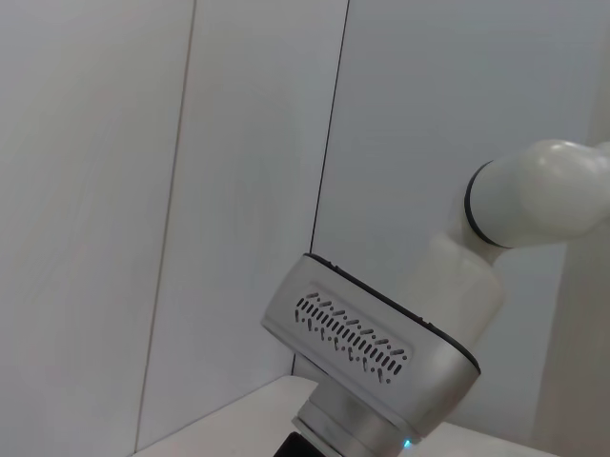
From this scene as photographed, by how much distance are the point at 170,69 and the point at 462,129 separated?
490 mm

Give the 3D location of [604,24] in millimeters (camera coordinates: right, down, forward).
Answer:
(429, -291, 821)

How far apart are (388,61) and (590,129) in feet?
1.048

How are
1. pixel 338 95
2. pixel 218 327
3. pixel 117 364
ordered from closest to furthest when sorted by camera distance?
1. pixel 117 364
2. pixel 218 327
3. pixel 338 95

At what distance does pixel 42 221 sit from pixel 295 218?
0.496 metres

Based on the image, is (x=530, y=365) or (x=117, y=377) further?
(x=530, y=365)

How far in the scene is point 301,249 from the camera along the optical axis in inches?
37.99

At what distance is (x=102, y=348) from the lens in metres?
0.563

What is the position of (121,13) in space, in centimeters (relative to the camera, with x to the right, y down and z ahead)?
(-15.7, -19.3, 51.9)

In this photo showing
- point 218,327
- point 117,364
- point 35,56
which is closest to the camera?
point 35,56

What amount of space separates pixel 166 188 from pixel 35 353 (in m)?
0.209

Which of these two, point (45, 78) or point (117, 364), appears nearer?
point (45, 78)

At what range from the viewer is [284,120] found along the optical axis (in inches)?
32.88

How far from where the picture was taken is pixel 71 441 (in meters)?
0.545

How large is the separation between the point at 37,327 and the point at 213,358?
0.304 meters

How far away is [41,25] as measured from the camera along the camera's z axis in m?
0.445

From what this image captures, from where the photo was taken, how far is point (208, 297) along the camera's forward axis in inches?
28.44

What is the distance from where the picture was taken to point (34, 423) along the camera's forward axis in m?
0.500

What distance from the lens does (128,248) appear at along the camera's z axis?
1.883 feet

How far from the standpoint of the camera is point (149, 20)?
55.3 cm

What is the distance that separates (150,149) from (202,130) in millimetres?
92

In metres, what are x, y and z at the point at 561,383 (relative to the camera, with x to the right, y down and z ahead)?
(0.389, 0.226, 0.869)

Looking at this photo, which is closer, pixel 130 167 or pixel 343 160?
pixel 130 167
